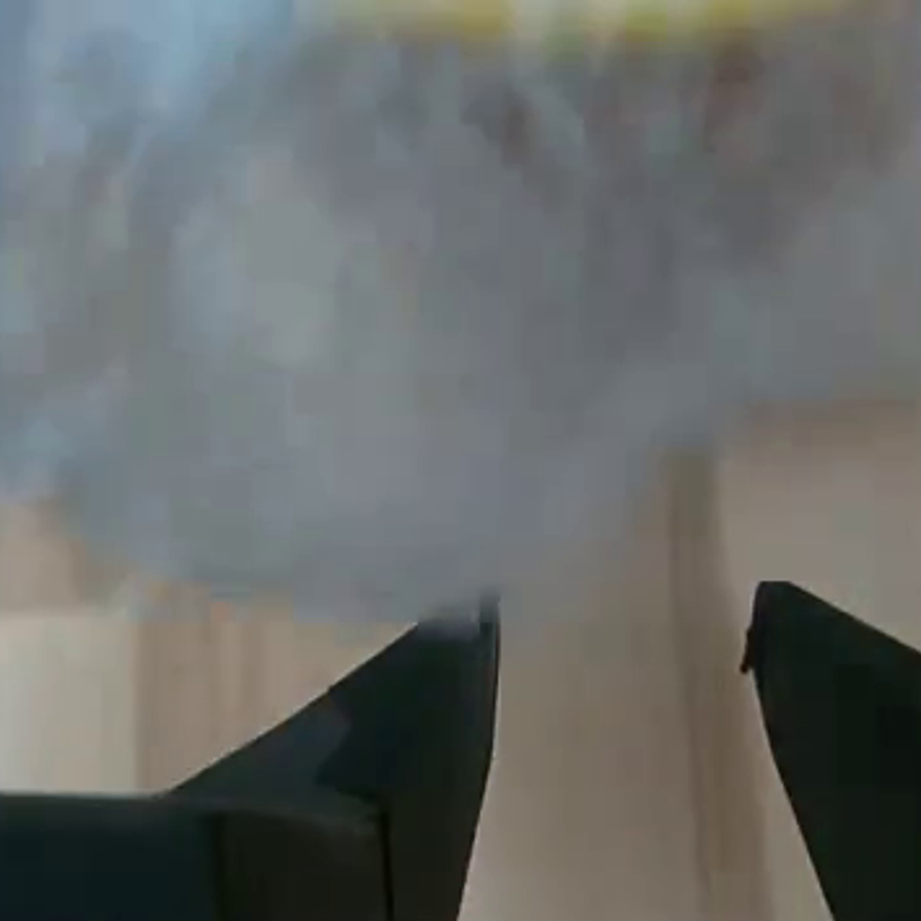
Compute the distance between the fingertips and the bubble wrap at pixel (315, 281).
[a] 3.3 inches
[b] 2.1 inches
[a] 3.3 inches

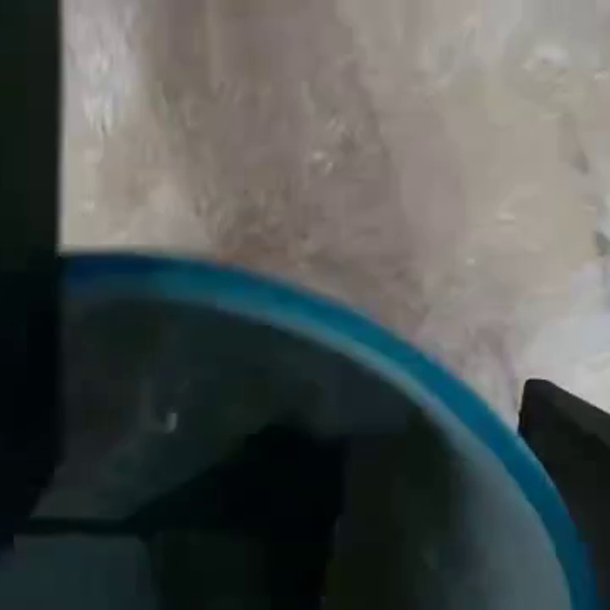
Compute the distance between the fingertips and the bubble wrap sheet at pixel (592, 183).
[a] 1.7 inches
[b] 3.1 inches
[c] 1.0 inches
[b] 3.1 inches

